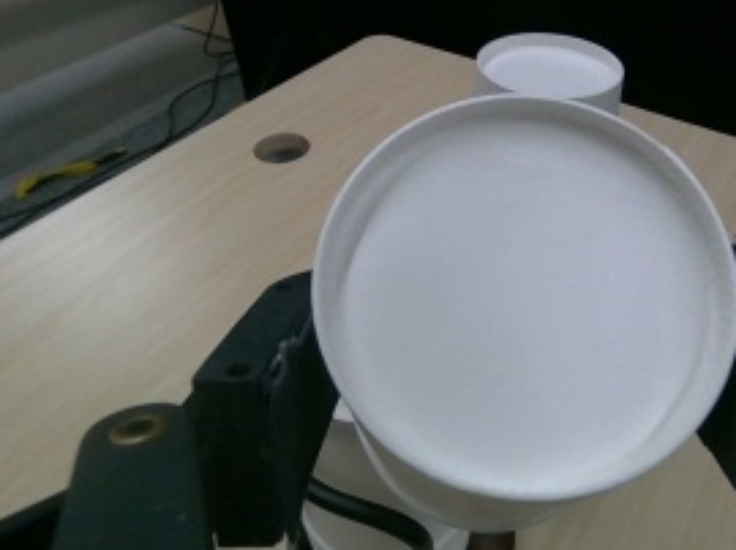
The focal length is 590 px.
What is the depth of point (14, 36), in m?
1.334
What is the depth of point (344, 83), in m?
0.611
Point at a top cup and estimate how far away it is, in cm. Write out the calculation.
Location: (541, 63)
Edges: (478, 57), (620, 79)
Apparent size = √((620 - 478)² + (79 - 57)²) = 144 px
Physical size ≈ 5.3 cm
Distance = focal length × physical size / apparent size = 590 × 5.3 / 144 = 21.7 cm
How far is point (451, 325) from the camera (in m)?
0.078
